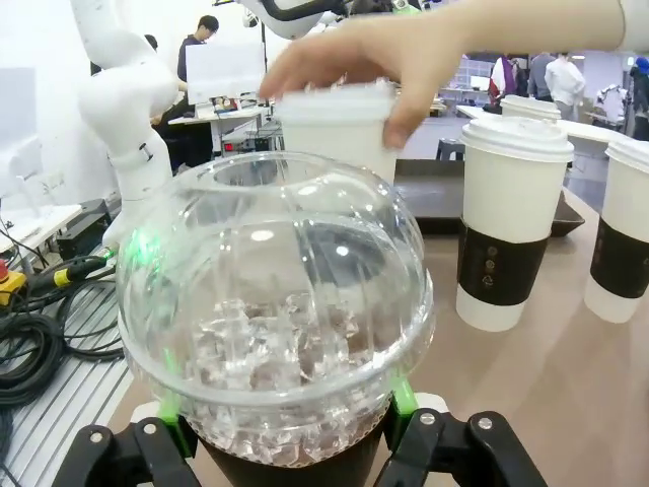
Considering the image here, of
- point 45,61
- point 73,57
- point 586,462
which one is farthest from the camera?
point 73,57

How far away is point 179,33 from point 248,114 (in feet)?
6.45

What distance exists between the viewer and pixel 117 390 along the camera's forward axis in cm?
40.9

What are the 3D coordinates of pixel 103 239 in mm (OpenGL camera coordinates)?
(-445, 27, -650)

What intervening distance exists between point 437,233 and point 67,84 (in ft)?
10.15

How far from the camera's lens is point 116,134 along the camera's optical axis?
50.9 cm

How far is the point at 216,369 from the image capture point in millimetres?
77

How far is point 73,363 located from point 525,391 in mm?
570

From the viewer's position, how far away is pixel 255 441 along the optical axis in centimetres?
8.3

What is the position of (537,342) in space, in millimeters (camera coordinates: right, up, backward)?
(178, -74, -267)

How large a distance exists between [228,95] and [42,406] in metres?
2.08

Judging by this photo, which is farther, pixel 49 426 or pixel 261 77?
pixel 261 77

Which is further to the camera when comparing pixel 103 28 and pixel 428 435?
pixel 103 28

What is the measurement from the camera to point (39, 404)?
0.37 meters

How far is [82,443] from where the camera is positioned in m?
0.07

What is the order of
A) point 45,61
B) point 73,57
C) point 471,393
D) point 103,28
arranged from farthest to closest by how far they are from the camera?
point 73,57 → point 45,61 → point 103,28 → point 471,393

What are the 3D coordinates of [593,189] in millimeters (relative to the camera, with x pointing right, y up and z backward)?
(3081, 736, -3386)

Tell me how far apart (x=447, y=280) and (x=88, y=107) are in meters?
0.56

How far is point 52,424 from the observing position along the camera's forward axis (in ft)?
1.12

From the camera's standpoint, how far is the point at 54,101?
6.911 ft

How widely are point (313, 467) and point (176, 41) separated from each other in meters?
3.99

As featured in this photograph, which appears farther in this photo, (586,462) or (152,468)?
(586,462)

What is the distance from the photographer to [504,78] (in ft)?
15.02
